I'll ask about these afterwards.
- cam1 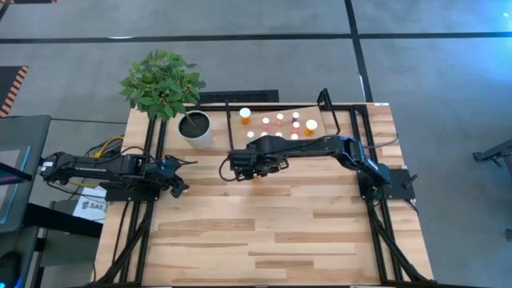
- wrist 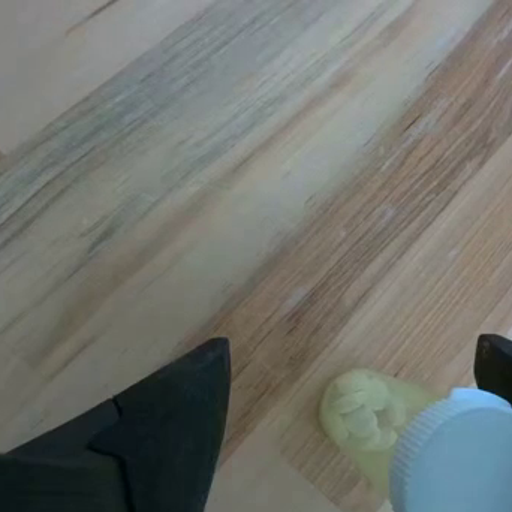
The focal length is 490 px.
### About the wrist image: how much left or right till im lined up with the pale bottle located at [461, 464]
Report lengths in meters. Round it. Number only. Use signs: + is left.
-0.01

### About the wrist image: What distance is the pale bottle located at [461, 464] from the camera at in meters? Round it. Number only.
0.07

